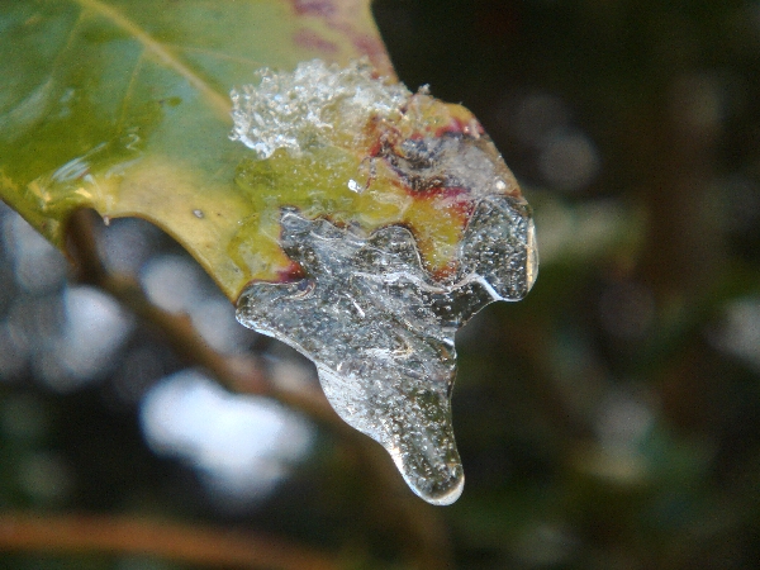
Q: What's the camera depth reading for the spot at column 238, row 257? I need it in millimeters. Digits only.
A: 61
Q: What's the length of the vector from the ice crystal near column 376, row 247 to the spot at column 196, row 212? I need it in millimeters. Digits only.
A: 11
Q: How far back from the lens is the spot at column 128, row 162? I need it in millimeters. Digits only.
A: 63
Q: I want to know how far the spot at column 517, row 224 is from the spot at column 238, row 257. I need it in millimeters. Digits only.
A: 16
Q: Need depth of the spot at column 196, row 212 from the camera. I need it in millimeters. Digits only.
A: 62
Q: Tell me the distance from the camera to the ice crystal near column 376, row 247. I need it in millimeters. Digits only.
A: 64
